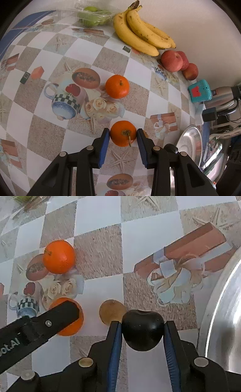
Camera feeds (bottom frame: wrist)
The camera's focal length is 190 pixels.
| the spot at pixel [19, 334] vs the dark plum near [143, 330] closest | spot at pixel [19, 334] |
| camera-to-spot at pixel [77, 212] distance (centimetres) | 24.3 |
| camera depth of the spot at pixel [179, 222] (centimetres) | 18.0 |
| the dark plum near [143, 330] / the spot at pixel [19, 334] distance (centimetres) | 7.2 |
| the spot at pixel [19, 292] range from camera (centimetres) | 26.0 |
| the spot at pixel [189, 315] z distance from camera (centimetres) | 15.9 |
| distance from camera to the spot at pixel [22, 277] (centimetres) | 26.4 |
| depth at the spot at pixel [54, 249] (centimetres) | 20.1 |
